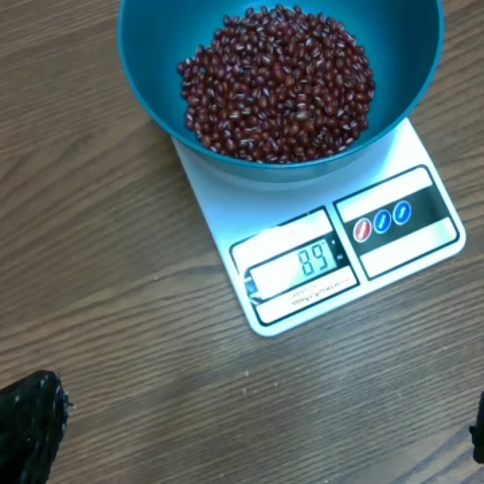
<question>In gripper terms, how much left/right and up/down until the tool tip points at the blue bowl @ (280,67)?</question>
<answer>Shift it 1 millimeter to the right and 50 millimeters up.</answer>
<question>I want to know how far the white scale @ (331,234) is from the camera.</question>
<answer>It's roughly 281 millimeters from the lens.</answer>
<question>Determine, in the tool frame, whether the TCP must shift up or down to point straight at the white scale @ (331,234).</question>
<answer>In the gripper's own frame, pointing straight at the white scale @ (331,234) requires the gripper to move down.</answer>
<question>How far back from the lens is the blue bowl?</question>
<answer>Maybe 274 millimeters.</answer>
